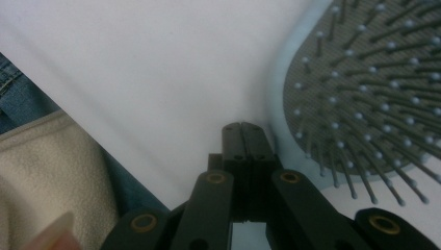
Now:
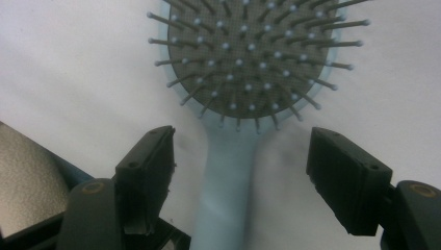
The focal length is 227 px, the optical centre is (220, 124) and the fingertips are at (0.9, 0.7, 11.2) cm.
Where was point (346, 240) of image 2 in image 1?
out of view
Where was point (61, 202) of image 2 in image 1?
[108, 210]
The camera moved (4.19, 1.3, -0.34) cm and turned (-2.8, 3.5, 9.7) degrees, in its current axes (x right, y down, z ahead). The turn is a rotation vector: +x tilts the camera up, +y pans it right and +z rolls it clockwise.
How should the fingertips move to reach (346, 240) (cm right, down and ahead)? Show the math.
In image 1: out of view, so can't triangulate
Depth ≈ 13.9 cm
Right of the camera ≈ 7.9 cm
Down from the camera ≈ 7.1 cm
From the fingertips = (right, down, depth) - fingertips = (7.9, 7.1, 13.9) - (0.9, 0.7, 11.2) = (7.0, 6.4, 2.7) cm
Would the fingertips close on that exact spot? no
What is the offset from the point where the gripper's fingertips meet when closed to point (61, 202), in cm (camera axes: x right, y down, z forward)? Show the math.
In image 1: (108, 210)
Lens distortion: small
With the camera's turn undone = (108, 210) rotated by (2.8, -3.5, -9.7) degrees = (108, 219)
Parallax in x = 108 - 61 = 47 px
Pixels from centre = 108 - 220 = -112 px
Depth = (focal length × move right - pixels from centre × move ahead) / parallax = (227 × 4.19 - (-112) × (-0.34)) / 47 = (951.13 - 38.08) / 47 = 913.05 / 47 = 19.4 cm
Right of the camera = (x - centre x) × depth / focal length = (61 - 220) × 19.4 / 227 = -13.6 cm
Down from the camera = (y - centre y) × depth / focal length = (202 - 124) × 19.4 / 227 = 6.7 cm
From the fingertips = (right, down, depth) - fingertips = (-13.6, 6.7, 19.4) - (0.9, 0.7, 11.2) = (-14.5, 6.0, 8.2) cm
Would the fingertips close on that exact spot? no
